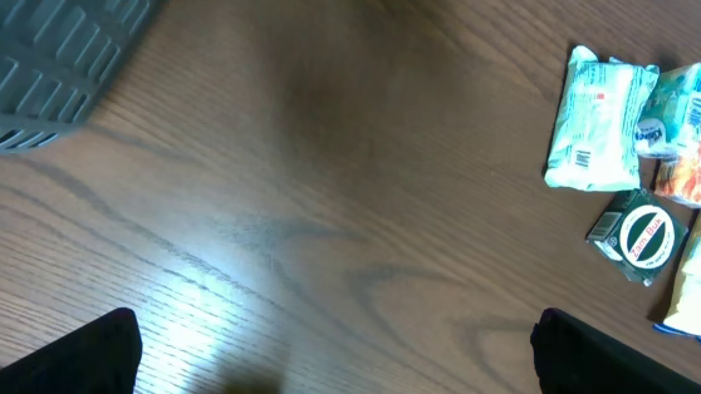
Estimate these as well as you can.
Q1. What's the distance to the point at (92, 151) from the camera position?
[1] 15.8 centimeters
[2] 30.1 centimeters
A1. 2

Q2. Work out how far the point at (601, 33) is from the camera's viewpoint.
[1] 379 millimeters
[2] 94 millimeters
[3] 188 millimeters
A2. 1

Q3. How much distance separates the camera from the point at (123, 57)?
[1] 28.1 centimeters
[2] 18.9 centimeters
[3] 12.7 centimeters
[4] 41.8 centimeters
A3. 1

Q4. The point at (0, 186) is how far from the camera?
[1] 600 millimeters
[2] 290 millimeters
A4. 2

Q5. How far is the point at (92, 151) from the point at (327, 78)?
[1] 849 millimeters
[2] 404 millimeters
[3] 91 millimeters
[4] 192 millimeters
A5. 4

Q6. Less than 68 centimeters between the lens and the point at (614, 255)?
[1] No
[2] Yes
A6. 2

